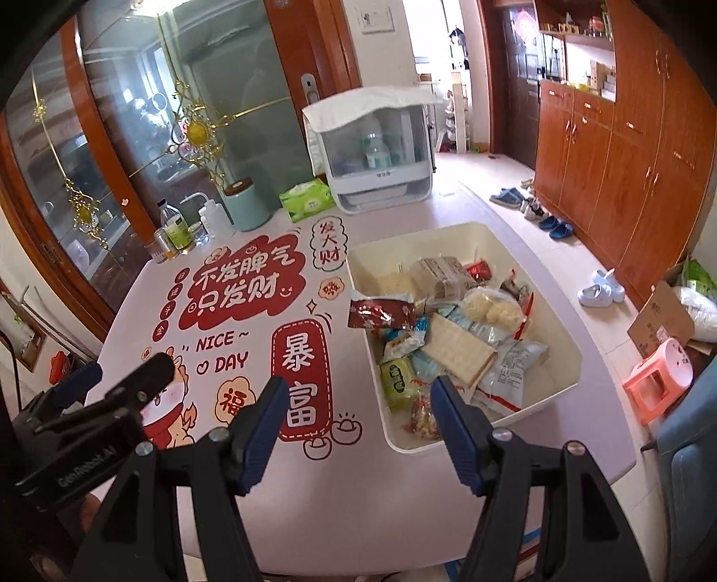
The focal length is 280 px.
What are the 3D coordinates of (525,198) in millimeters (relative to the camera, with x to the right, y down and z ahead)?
(1204, -795, 1612)

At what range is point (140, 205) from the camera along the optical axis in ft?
2.074

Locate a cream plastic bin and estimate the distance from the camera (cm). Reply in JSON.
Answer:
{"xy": [551, 323], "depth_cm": 27.5}

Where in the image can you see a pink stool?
(659, 381)

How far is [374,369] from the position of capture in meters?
0.285

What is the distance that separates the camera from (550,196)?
5.051ft

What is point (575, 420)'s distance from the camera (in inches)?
9.89

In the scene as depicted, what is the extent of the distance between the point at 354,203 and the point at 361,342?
0.369 m

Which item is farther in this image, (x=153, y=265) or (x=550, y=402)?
(x=153, y=265)

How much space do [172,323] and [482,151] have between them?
10.806 ft

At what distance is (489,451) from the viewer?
0.072 metres

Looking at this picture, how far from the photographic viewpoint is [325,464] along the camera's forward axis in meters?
0.293

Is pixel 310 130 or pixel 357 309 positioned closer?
pixel 357 309

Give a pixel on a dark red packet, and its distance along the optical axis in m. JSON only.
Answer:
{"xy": [381, 314], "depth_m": 0.311}

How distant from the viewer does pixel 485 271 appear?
1.307 feet

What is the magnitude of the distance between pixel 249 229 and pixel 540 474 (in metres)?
0.779

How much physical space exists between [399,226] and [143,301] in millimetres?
724

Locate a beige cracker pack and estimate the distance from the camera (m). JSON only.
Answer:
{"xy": [457, 354], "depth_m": 0.298}

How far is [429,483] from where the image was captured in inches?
10.13

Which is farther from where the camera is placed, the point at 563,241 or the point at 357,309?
the point at 563,241

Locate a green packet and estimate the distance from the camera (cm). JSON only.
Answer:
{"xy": [397, 378], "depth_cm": 32.3}

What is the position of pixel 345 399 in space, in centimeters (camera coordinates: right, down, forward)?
(-1.8, 11.9, 34.6)
